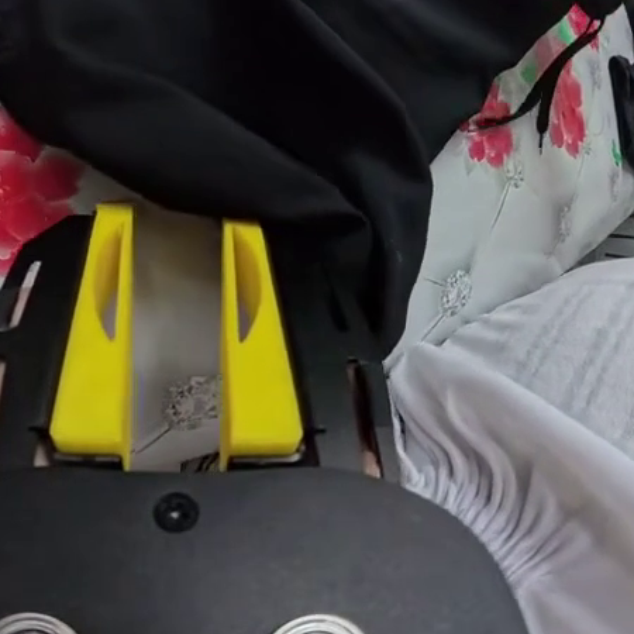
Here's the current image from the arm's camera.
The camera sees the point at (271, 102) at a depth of 16.4 centimetres.
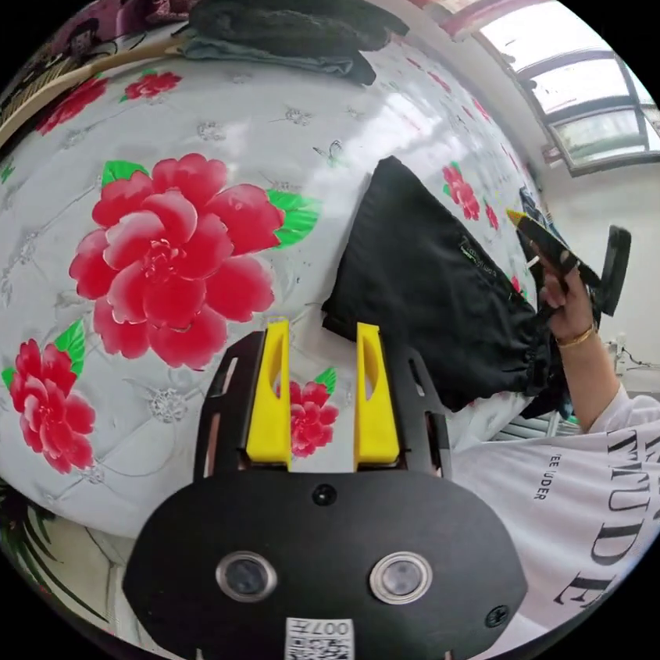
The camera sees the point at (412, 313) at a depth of 24.7 centimetres.
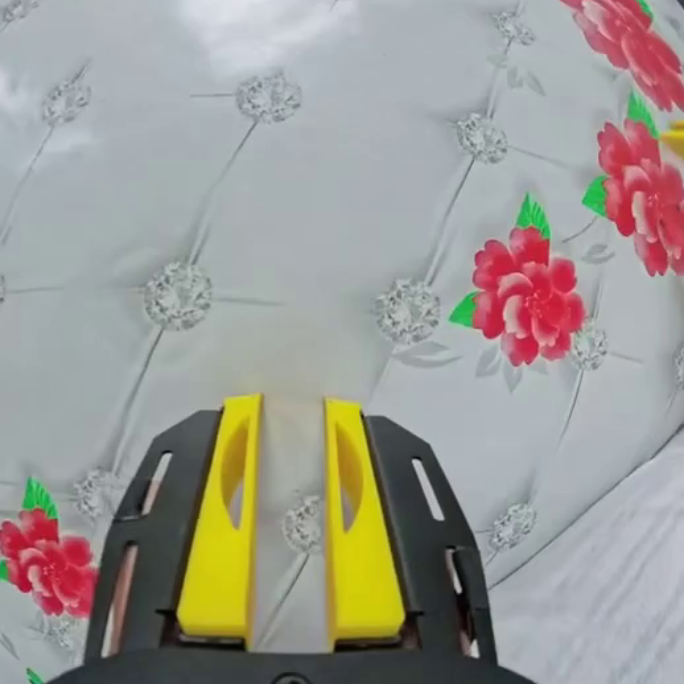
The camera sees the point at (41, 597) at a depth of 13.4 centimetres.
